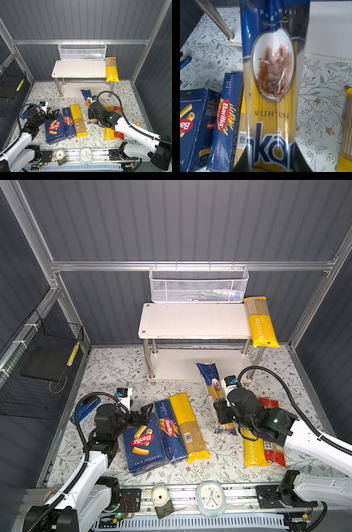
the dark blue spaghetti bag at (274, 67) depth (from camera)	2.8 inches
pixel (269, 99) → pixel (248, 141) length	1.2 inches
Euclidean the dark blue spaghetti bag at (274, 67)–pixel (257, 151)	2.1 inches
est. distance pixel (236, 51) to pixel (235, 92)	7.9 inches
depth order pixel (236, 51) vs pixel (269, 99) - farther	Pixel (236, 51)
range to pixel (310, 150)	9.4 inches
